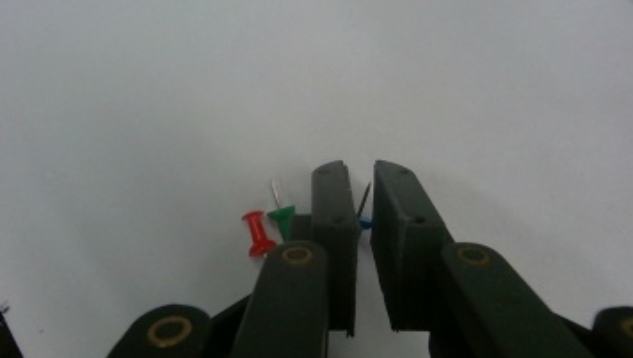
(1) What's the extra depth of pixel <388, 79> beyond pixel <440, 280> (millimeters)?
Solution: Roughly 61 mm.
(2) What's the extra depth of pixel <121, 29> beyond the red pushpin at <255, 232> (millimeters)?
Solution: Roughly 25 mm.
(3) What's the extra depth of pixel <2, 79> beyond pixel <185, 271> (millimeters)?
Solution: Roughly 21 mm.
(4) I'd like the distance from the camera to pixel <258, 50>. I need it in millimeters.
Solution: Roughly 137 mm.
